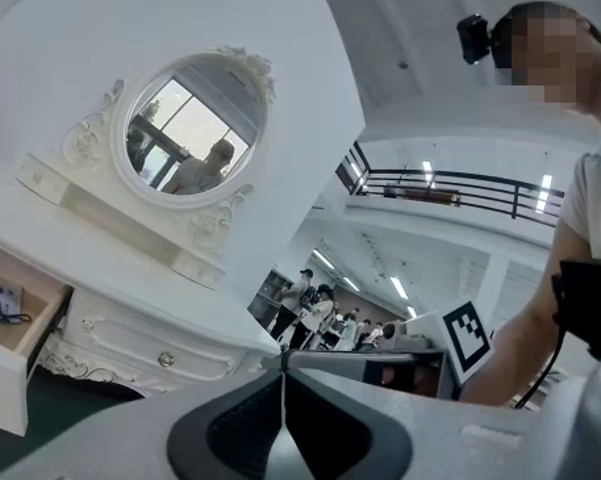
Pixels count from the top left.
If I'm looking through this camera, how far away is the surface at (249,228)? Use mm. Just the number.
826
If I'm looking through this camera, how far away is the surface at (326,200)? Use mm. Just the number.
3077
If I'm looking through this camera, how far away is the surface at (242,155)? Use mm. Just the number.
777
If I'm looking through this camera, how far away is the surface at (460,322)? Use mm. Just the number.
138
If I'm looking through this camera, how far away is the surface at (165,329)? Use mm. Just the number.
305
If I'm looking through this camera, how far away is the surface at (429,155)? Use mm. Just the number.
4181
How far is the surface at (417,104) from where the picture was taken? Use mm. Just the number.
3562
